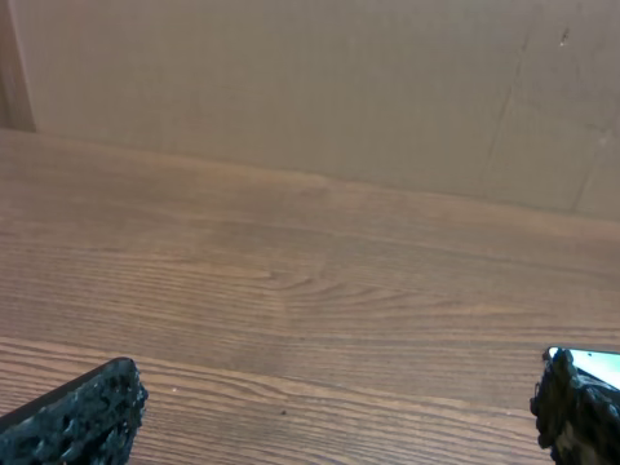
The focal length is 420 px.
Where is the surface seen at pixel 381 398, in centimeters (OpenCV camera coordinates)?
(5.1, 11.7, 29.2)

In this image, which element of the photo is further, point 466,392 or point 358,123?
point 358,123

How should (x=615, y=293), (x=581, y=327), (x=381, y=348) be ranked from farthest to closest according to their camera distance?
(x=615, y=293) → (x=581, y=327) → (x=381, y=348)

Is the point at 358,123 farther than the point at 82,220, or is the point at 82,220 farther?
the point at 358,123

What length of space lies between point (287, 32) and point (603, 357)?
50.6cm

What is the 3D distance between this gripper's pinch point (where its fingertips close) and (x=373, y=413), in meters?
0.21

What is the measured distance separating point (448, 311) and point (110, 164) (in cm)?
48.9

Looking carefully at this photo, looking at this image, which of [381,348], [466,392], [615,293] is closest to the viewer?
[466,392]

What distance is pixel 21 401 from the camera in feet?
0.91

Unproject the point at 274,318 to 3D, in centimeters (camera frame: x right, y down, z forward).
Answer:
(-2.9, 7.2, 35.7)

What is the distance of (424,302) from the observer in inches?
15.28

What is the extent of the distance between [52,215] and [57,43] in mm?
282

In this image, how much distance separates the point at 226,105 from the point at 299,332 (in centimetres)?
38.6

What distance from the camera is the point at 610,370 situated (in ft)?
1.03

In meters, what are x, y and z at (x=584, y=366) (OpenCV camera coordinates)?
(0.222, 0.108, 0.318)

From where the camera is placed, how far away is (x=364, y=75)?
21.94 inches

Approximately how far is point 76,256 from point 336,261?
247 mm

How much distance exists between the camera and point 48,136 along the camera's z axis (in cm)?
67.2

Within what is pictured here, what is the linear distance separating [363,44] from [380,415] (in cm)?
45.1

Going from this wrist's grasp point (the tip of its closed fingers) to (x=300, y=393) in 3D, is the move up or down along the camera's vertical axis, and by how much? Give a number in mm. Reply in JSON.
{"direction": "down", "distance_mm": 78}

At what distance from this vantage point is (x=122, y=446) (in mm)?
92

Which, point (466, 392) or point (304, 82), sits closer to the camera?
point (466, 392)

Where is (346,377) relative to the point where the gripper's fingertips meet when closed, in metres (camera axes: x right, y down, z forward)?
(0.020, 0.073, 0.212)

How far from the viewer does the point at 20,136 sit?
66.1 centimetres

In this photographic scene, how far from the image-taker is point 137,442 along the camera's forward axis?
25.6 centimetres

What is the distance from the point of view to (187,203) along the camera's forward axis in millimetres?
519

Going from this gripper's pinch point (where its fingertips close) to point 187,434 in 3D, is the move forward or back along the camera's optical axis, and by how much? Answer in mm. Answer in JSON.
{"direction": "forward", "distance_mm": 167}
